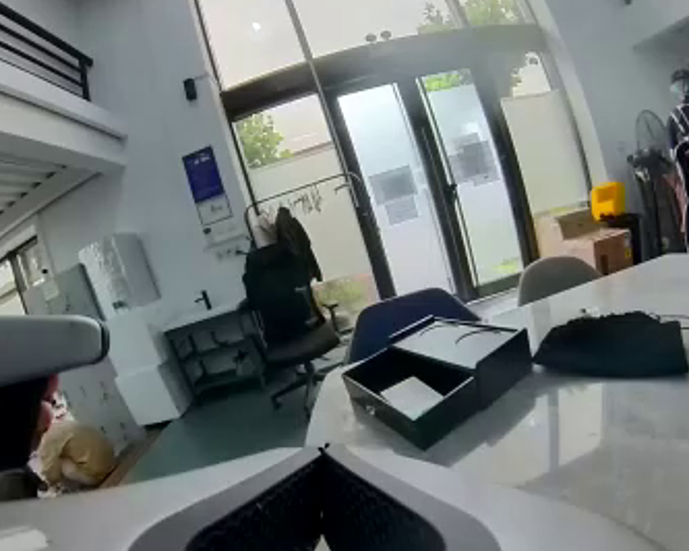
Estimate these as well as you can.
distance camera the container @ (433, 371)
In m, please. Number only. 0.51
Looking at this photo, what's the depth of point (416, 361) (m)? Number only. 0.55
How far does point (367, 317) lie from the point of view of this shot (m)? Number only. 0.93
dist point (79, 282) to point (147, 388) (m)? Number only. 1.16
